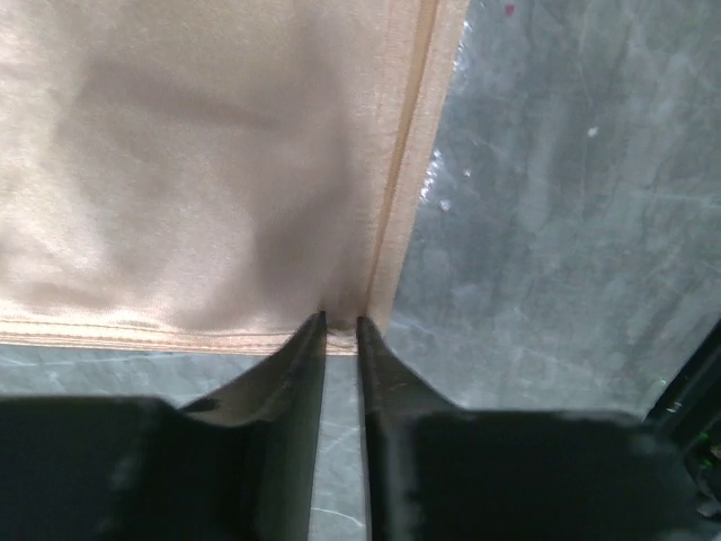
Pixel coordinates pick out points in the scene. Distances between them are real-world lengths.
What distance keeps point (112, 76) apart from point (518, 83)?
0.330 ft

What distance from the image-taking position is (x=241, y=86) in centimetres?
10.8

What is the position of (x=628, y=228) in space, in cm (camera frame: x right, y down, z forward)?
(8.6, -1.4, 14.0)

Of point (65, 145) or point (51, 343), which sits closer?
point (65, 145)

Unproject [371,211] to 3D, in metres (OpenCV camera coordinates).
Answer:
(0.004, -0.018, 0.130)

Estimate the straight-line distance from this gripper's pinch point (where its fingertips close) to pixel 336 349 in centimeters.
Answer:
1.7

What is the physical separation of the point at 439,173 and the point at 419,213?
0.014 metres

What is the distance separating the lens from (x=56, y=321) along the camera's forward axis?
0.481 feet

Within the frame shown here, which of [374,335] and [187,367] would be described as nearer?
[374,335]

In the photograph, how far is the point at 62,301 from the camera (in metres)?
0.142

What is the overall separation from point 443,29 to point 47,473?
0.362 ft

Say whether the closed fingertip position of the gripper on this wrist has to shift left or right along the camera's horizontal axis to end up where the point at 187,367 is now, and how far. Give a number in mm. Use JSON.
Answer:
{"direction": "left", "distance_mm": 58}

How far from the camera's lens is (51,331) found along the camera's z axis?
0.149m

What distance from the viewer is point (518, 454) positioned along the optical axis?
31 millimetres

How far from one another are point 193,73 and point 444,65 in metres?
0.061

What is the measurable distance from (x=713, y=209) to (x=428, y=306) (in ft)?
0.311

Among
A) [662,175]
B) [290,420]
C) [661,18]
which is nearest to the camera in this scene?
[290,420]

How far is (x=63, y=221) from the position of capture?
0.413 feet

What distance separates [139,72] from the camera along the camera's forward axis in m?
0.105

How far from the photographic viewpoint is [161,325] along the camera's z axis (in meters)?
0.150

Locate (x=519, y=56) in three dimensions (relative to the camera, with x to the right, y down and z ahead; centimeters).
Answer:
(4.0, -5.4, 10.8)

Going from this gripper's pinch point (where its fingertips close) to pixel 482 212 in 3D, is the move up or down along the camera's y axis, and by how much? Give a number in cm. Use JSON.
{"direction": "up", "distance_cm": 3.6}

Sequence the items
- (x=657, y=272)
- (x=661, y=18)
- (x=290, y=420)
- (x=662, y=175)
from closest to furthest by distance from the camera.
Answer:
(x=290, y=420)
(x=661, y=18)
(x=662, y=175)
(x=657, y=272)

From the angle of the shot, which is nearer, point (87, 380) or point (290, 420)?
point (290, 420)

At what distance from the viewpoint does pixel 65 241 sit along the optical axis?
130 millimetres

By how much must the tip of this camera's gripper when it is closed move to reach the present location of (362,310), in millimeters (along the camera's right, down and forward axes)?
(7, -5, 3)
